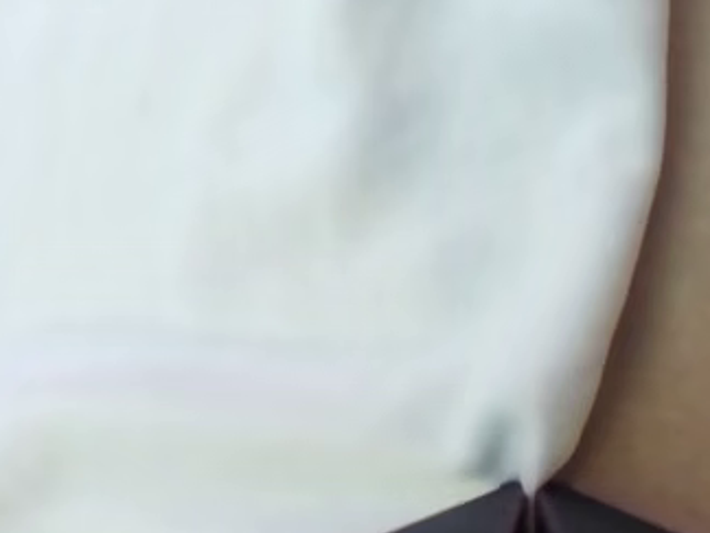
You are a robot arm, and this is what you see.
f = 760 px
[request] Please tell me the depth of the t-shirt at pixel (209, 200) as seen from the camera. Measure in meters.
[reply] 0.144 m
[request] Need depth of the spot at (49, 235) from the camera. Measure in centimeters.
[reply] 16.9 cm
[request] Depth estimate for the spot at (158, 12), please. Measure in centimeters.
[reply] 15.5 cm
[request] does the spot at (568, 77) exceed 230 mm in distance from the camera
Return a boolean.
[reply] false
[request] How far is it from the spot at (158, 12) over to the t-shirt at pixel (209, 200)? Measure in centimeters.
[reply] 4.7 cm
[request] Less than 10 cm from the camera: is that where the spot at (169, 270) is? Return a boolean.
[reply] false
